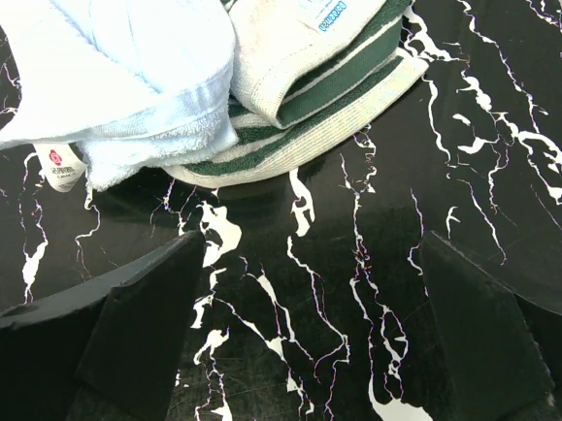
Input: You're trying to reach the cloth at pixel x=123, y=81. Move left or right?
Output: I'd say left.
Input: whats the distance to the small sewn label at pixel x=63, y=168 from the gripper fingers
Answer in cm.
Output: It's 16.3 centimetres.
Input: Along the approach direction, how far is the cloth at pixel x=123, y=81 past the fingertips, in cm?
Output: 7.5 centimetres forward.
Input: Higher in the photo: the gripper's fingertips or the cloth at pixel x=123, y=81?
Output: The cloth at pixel x=123, y=81 is higher in the photo.
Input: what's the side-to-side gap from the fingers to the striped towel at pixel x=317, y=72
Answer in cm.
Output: 0.4 centimetres to the right.
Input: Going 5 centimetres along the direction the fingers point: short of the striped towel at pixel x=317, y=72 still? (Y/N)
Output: Y.
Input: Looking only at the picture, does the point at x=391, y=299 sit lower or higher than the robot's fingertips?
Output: In the picture, the point at x=391, y=299 appears lower than the robot's fingertips.
